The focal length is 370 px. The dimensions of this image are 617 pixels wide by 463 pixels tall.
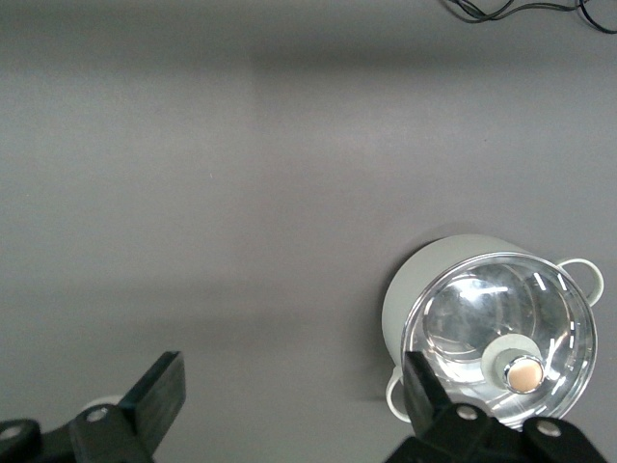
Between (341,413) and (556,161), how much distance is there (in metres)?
0.515

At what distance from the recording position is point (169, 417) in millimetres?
137

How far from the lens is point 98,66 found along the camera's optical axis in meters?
0.526

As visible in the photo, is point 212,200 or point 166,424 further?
point 212,200

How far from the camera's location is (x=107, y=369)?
1.940 feet

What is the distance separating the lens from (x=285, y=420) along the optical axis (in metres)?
0.609

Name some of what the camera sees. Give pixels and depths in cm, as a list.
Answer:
- grey pot (415, 288): 47.0 cm

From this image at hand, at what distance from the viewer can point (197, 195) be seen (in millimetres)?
554

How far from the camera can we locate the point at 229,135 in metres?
0.542

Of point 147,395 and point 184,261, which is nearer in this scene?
point 147,395

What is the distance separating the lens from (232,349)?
1.934 ft

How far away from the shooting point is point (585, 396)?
0.609 metres

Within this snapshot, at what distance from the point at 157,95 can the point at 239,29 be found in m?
0.150

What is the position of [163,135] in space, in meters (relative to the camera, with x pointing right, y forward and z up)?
(-0.215, 0.541, 0.142)

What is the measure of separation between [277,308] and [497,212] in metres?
0.367

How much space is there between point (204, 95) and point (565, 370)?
2.021 ft

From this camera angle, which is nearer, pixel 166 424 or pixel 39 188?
pixel 166 424

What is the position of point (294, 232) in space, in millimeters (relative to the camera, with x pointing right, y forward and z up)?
(-25, 564, 0)
